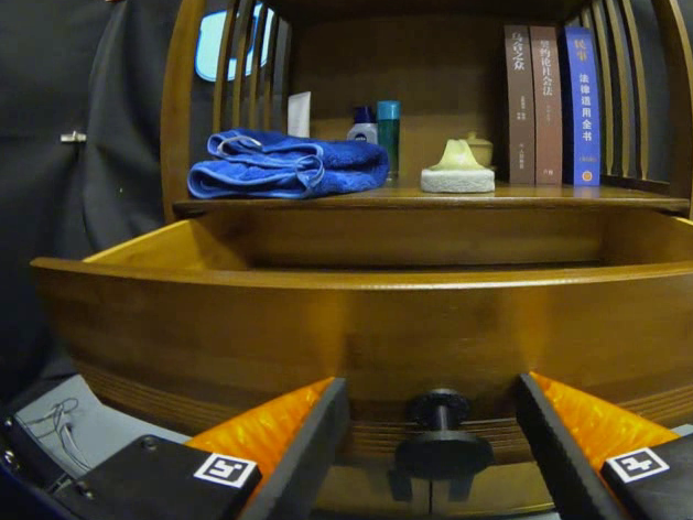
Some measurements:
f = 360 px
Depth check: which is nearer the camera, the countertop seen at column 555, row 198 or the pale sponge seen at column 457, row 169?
The countertop
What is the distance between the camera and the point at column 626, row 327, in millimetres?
Approx. 120 mm
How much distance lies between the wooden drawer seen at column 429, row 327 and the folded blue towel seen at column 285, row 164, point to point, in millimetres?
Approx. 248 mm
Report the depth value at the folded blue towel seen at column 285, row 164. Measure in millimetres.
Approx. 327 mm
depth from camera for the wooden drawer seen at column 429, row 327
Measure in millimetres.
Approx. 137 mm
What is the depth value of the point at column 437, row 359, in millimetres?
Approx. 141 mm
